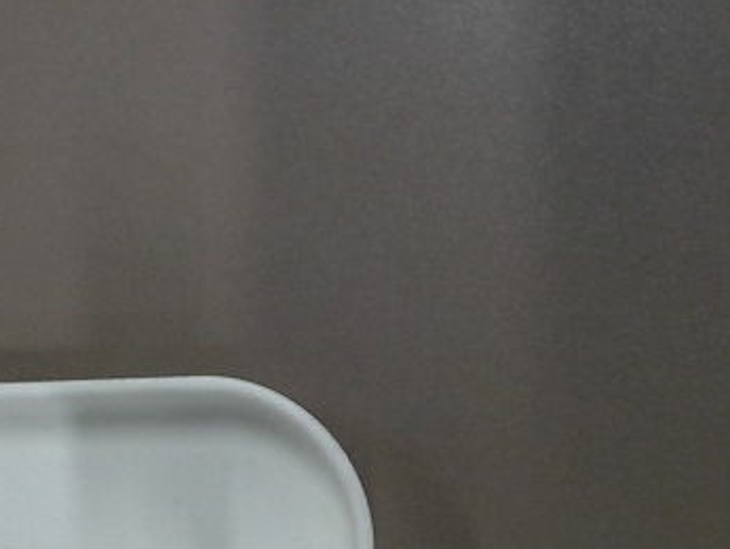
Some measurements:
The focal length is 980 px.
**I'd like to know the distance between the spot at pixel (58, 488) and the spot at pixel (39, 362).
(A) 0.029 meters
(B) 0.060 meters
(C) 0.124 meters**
(A)

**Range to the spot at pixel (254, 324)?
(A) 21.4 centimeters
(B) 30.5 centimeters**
(A)

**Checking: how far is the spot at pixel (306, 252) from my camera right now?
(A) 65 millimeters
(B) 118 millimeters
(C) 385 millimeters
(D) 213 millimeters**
(D)

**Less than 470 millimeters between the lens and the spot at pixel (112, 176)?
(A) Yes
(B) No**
(A)

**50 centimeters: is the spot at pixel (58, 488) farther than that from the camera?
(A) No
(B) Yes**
(A)

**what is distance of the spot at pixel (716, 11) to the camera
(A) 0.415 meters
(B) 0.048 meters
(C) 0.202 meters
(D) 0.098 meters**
(C)

